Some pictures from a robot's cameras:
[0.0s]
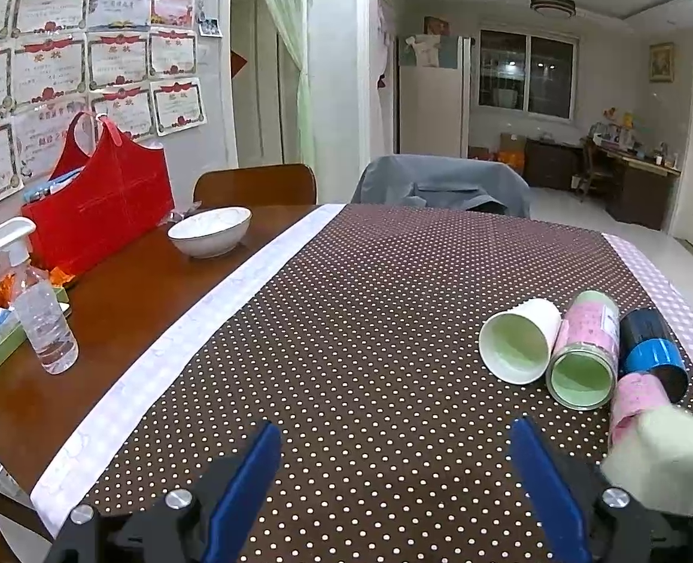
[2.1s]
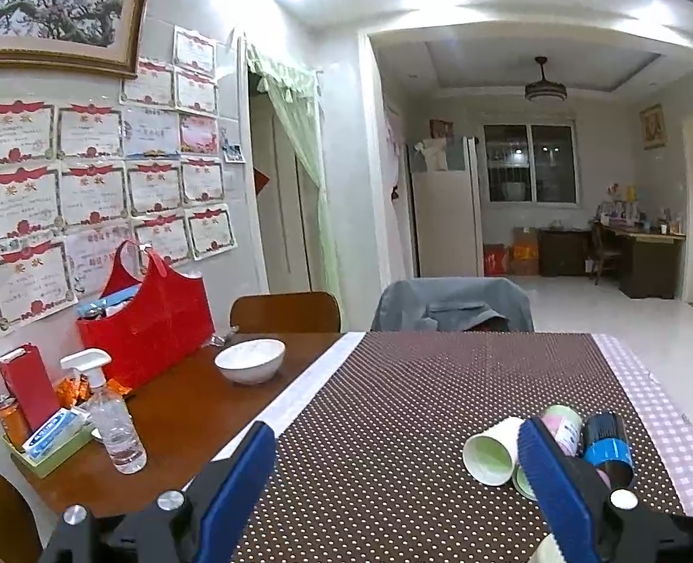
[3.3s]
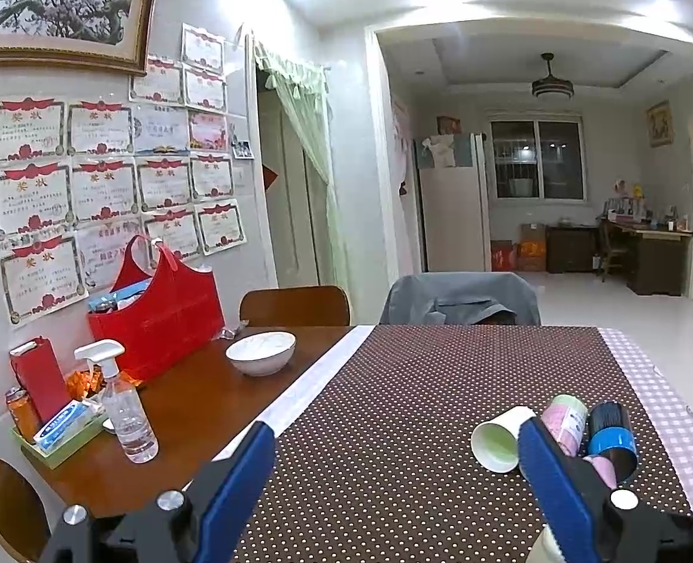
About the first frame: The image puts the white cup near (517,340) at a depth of 327 mm.
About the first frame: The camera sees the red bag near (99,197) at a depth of 711 mm.
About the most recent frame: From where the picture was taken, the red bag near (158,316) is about 921 mm away.
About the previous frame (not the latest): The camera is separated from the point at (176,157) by 1273 mm.
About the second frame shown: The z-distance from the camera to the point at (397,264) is 2919 mm.
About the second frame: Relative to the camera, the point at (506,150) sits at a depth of 4644 mm.
